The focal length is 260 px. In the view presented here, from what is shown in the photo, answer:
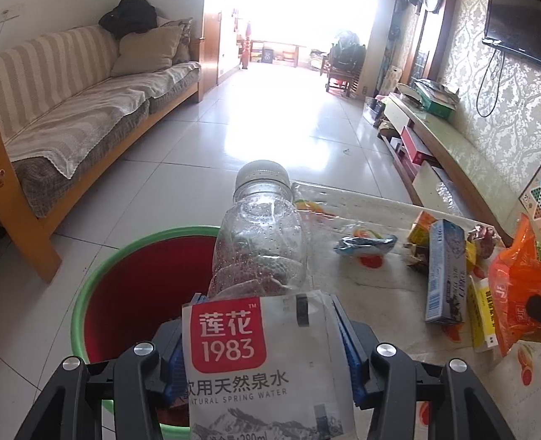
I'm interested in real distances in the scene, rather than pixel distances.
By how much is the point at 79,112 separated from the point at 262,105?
1.544 meters

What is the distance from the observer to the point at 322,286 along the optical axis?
0.996 ft

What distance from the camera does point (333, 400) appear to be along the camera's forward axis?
61mm

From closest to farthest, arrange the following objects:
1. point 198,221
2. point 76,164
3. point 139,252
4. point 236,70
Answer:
point 139,252 → point 76,164 → point 198,221 → point 236,70

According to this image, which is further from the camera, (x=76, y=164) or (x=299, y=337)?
(x=76, y=164)

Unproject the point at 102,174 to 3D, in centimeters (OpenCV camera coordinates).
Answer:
(-87.2, -25.0, 112.7)

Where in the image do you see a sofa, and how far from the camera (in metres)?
(77, 122), 0.740 metres

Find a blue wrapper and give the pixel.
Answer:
[366,244]

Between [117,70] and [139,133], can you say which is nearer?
[139,133]

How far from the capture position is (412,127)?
1.325 meters

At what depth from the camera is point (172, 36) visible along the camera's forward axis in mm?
1394

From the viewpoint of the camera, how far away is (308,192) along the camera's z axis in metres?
0.441

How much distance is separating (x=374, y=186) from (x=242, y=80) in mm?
2244

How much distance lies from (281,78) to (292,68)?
3.353 ft

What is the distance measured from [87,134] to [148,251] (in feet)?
2.556

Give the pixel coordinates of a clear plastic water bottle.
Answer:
(261,273)

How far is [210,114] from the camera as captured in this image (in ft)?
5.950

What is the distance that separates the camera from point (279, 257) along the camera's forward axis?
89 millimetres

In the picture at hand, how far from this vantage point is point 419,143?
120.7cm

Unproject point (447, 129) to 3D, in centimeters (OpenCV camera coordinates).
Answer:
(107.3, -56.7, 122.8)
